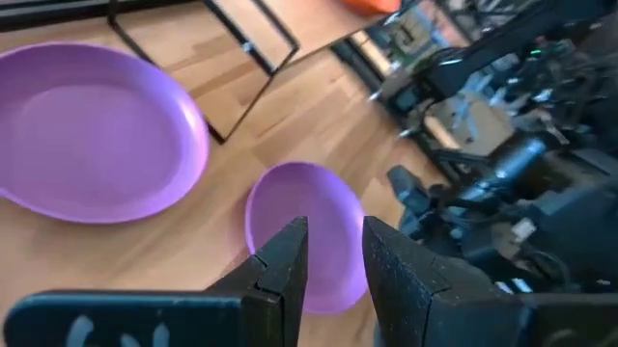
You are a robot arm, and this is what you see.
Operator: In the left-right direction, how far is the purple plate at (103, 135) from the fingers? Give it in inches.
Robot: Left by 8.7 in
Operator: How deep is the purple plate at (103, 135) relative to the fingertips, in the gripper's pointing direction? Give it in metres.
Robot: Around 0.213 m
